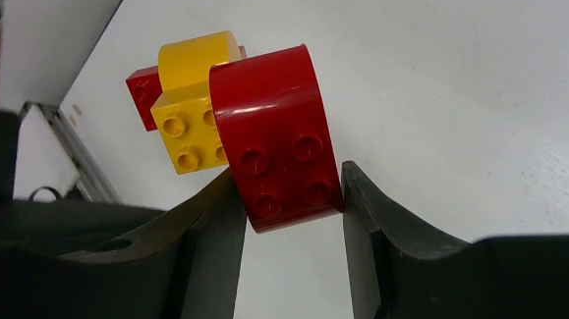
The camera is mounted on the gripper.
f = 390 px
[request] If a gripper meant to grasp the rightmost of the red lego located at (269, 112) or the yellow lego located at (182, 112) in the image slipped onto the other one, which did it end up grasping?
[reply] The yellow lego.
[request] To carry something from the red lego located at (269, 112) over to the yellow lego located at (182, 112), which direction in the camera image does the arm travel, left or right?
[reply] Left.
